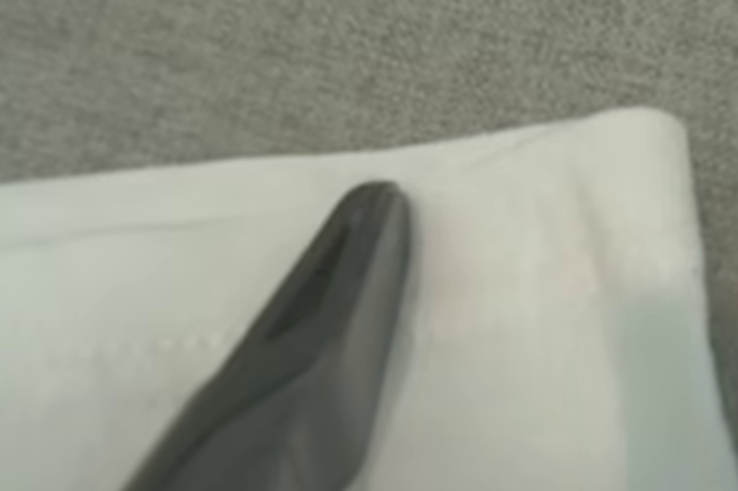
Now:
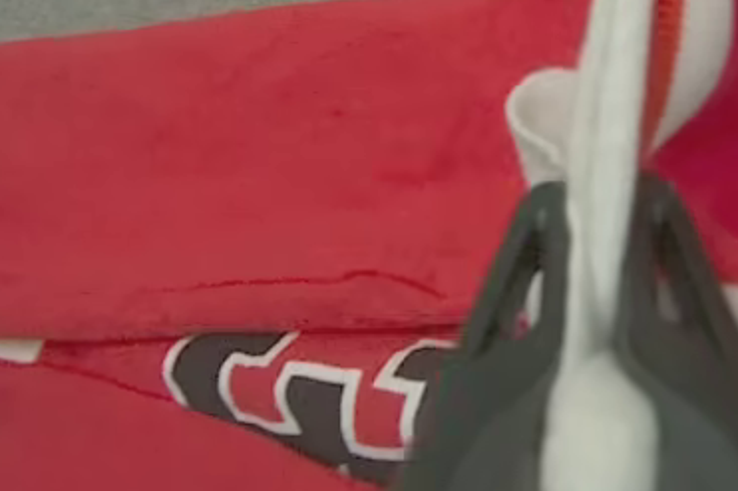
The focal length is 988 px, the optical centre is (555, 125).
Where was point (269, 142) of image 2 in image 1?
out of view
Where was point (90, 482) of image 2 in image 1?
out of view
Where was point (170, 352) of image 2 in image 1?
out of view
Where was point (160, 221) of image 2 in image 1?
out of view
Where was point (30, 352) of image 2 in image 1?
out of view
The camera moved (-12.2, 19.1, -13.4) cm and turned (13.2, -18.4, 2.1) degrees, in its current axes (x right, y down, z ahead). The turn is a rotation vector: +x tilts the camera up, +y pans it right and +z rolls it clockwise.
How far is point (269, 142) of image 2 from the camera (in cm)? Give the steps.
Match in image 1: out of view, so can't triangulate
Depth ≈ 22.3 cm
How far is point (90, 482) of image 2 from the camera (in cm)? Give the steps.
Match in image 1: out of view, so can't triangulate
Depth ≈ 20.6 cm
